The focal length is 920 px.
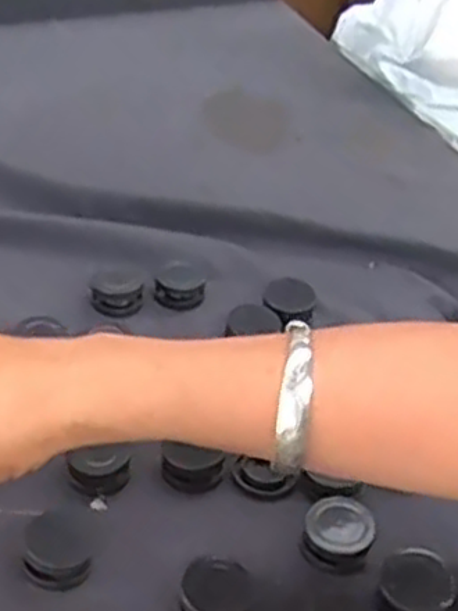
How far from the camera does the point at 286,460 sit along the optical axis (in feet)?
1.19

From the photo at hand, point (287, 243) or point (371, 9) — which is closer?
point (287, 243)

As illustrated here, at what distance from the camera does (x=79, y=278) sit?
23.58 inches

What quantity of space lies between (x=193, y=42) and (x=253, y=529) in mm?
612

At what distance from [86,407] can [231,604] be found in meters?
0.12

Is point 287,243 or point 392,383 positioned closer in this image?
point 392,383

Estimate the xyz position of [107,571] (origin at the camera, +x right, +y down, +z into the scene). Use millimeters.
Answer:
(-58, 127, 430)

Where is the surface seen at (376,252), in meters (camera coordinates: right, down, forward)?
(0.101, -0.036, 0.651)

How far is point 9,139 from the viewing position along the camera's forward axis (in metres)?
0.77

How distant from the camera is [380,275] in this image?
63.5 cm

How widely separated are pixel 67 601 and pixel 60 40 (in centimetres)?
62.2

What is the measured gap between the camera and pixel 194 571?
1.349 ft

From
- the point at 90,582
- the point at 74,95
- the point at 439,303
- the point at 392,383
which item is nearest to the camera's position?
the point at 392,383

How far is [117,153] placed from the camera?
2.529 feet

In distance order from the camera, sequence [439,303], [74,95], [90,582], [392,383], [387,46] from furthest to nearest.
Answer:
[387,46], [74,95], [439,303], [90,582], [392,383]

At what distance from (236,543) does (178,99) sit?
0.51 metres

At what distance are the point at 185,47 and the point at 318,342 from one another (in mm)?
621

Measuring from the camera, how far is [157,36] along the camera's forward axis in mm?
942

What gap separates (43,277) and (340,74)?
17.47 inches

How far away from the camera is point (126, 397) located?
350mm

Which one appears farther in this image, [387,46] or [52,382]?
[387,46]

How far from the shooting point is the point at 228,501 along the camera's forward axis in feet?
1.53

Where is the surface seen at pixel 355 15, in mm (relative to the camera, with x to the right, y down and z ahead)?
(127, -291, 971)
